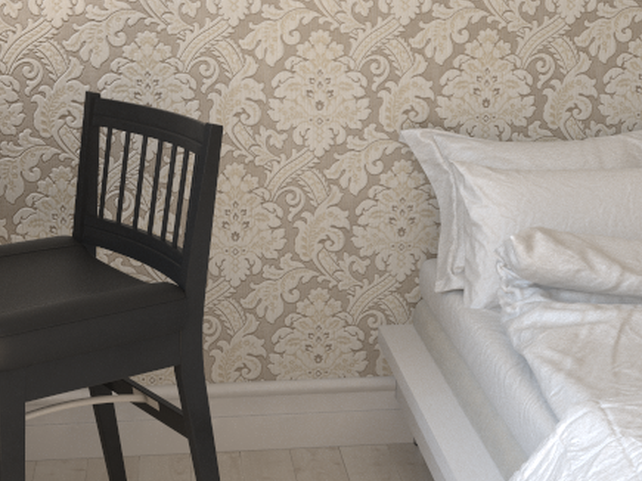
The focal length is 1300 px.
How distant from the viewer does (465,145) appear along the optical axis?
9.14 feet

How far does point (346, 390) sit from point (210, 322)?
0.34 m

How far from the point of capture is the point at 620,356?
2.20m

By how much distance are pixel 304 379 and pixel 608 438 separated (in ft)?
4.25

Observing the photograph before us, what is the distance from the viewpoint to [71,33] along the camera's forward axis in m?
2.72

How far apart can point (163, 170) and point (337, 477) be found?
0.76 metres

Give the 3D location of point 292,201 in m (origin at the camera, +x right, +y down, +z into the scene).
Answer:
(-0.06, -0.09, 2.87)

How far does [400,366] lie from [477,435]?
1.20ft

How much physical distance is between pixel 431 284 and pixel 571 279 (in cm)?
48

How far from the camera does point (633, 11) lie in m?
2.85

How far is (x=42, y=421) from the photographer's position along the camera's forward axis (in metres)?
2.92

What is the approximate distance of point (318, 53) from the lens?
279cm

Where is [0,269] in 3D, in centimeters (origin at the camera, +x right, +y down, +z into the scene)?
(-57, 5, 234)

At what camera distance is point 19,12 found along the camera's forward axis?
2693 millimetres

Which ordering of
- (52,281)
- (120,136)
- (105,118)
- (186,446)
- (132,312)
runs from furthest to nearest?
(186,446) > (120,136) > (105,118) > (52,281) > (132,312)

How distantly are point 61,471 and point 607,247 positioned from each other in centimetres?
127

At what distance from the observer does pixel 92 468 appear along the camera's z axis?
114 inches

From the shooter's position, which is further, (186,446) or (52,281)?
(186,446)

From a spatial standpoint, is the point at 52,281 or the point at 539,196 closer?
the point at 52,281

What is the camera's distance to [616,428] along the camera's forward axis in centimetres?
177

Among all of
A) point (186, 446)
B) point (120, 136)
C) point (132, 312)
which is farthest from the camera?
point (186, 446)

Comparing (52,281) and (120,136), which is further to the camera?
(120,136)

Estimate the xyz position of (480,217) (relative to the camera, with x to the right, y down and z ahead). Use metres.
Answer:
(0.32, -0.05, 2.61)
